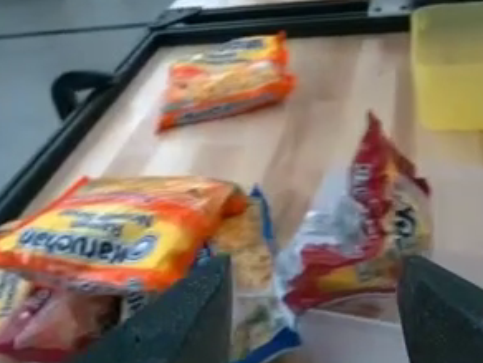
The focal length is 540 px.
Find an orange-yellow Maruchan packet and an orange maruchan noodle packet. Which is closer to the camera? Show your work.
Orange-yellow Maruchan packet: pixel (114, 239), depth ≈ 32.2 cm
Orange maruchan noodle packet: pixel (232, 80), depth ≈ 55.2 cm
Compare the depths: 32.2 < 55.2
Closer to the camera: orange-yellow Maruchan packet
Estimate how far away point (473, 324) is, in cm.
7.5
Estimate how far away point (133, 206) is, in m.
0.342
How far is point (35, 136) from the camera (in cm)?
241.7
